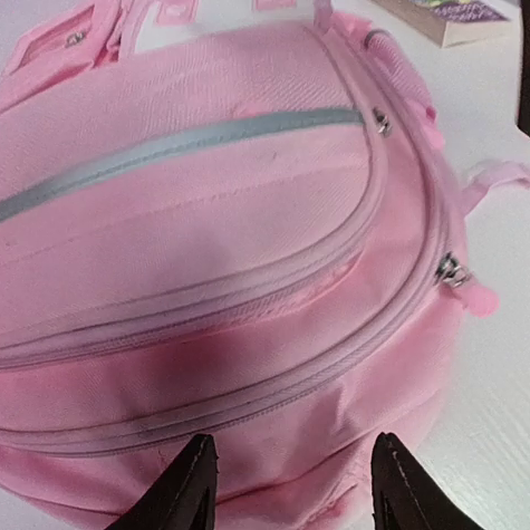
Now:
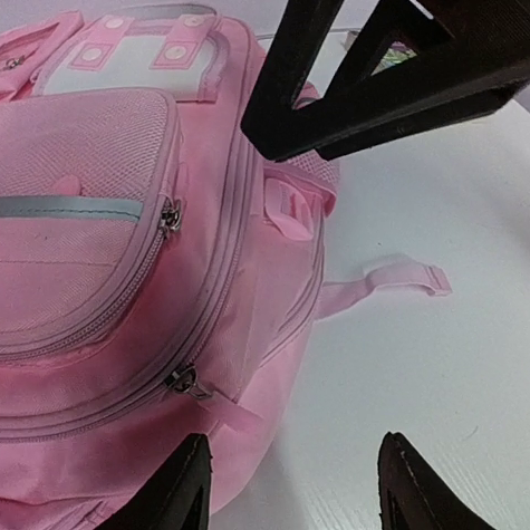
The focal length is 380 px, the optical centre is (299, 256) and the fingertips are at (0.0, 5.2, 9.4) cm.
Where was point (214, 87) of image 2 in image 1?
[327, 18]
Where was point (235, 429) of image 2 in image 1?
[475, 314]
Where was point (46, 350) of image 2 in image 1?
[315, 277]
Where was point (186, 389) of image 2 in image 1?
[452, 277]
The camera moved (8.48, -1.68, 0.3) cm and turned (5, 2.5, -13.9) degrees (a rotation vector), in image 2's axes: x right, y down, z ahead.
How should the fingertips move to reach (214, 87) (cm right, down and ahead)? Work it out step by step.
Same point in image 1: (327, 18)
Lens distortion: too large to triangulate
Depth by eye ≈ 19.9 cm
Right of the camera ≈ -4.8 cm
Down from the camera ≈ -9.6 cm
Offset = (right, down, depth) − fingertips = (-4.8, -9.6, 19.9) − (0.0, 5.2, 9.4) = (-4.8, -14.8, 10.5) cm
If I closed now, would that point be between the fingertips? no
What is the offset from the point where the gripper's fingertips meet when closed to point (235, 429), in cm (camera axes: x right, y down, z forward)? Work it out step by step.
Same point in image 1: (475, 314)
Lens distortion: too large to triangulate
Depth by eye ≈ 14.2 cm
Right of the camera ≈ -2.6 cm
Down from the camera ≈ 7.0 cm
Offset = (right, down, depth) − fingertips = (-2.6, 7.0, 14.2) − (0.0, 5.2, 9.4) = (-2.6, 1.8, 4.8) cm
If I closed now, would that point be between the fingertips? no
